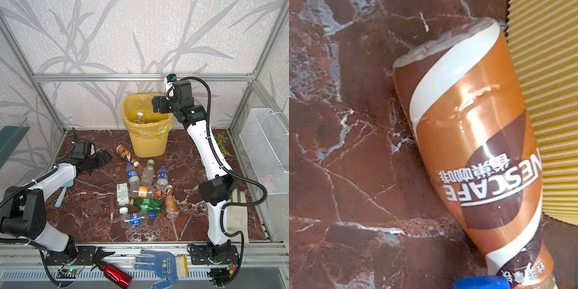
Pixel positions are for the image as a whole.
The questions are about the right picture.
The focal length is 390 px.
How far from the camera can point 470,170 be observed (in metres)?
0.204

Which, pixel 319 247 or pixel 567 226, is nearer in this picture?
pixel 319 247

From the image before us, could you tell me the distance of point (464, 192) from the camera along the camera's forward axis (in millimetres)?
209

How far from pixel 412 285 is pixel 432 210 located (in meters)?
0.044

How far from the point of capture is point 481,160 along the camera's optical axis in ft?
0.660

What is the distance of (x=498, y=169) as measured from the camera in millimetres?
203

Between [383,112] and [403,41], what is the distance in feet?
0.148

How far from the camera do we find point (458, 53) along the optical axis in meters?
0.189

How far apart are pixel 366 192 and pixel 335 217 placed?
0.023m

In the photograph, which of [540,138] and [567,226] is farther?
[567,226]

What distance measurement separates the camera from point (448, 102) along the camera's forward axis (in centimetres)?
19.3

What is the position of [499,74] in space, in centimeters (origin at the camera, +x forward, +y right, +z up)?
(19.8, 2.8, 3.0)

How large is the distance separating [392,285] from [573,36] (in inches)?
6.73

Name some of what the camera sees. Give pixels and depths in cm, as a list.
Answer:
- brown bottle (476,139): 19.8 cm

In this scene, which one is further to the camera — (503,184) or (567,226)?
(567,226)

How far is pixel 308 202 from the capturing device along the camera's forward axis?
0.635 feet

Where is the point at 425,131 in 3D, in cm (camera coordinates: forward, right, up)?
(20.4, -0.6, 0.6)

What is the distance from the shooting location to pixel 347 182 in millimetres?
209
